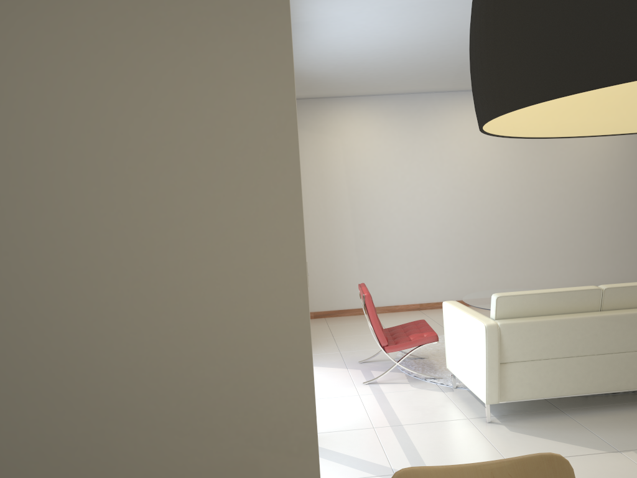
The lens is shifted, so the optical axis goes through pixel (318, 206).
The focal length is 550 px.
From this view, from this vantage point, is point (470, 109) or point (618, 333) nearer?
point (618, 333)

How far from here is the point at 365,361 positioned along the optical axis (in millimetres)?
5631

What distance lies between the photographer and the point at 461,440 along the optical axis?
12.0 ft

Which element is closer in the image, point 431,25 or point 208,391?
point 208,391

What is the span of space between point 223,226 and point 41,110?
80 cm

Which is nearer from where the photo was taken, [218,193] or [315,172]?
[218,193]

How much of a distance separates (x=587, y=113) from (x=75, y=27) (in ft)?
6.12

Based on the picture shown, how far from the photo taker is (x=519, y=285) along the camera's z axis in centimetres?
822

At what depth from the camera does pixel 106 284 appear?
208 cm

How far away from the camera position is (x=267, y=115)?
214 centimetres

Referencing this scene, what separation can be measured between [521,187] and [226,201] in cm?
699

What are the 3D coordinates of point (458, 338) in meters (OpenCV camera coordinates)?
(1.11, 1.04, 4.35)

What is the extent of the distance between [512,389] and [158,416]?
2707 millimetres

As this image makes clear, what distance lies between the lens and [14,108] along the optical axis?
206cm

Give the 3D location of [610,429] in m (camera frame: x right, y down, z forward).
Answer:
(1.96, 1.49, 3.69)

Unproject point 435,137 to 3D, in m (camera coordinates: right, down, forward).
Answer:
(1.73, -1.01, 8.13)

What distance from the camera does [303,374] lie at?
2141 millimetres

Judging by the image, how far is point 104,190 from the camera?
6.85ft

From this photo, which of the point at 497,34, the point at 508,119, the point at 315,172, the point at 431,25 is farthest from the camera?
the point at 315,172

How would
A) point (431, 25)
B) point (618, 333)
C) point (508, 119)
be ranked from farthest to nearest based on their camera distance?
point (431, 25) > point (618, 333) > point (508, 119)

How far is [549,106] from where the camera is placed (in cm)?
91

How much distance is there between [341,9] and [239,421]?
11.1ft

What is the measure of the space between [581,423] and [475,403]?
2.55 feet
